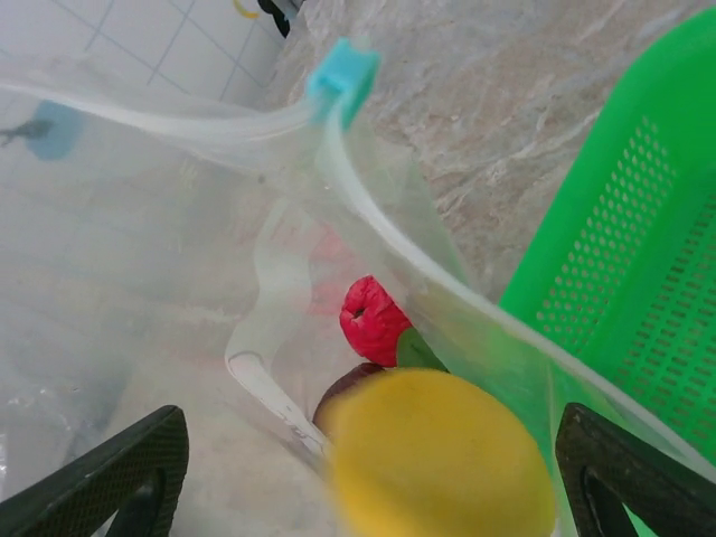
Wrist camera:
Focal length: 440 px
Operator: For this photo, is pixel x=73, y=320 or pixel x=152, y=503 closer to the camera?
Robot: Pixel x=152, y=503.
Operator: Along the viewing direction, how far away is pixel x=311, y=489 in millimetres?
Robot: 376 millimeters.
Operator: Between pixel x=123, y=154 and pixel x=471, y=18, which is nearer the lens?
Robot: Pixel x=471, y=18.
Operator: So how far away from us is pixel x=298, y=448 in this picture in millimetres?
Robot: 398 millimeters.
Operator: What's the camera's distance to pixel x=677, y=480 in millimetres?
Robot: 61 millimeters.
